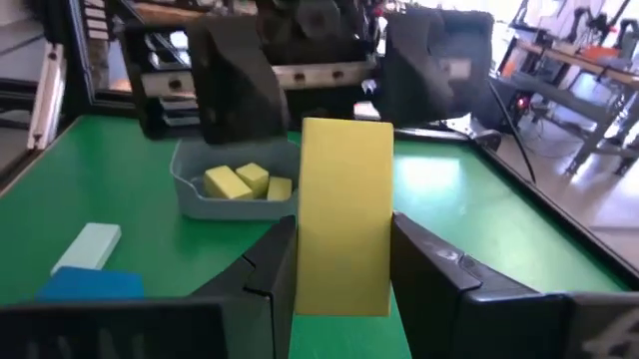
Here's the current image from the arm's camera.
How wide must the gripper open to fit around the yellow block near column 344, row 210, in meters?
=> 0.028 meters.
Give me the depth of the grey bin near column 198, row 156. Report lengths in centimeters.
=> 39.5 centimeters.
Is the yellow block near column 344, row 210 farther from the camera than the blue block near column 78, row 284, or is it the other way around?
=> The blue block.
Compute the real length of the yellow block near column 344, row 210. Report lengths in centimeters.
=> 5.9 centimeters.
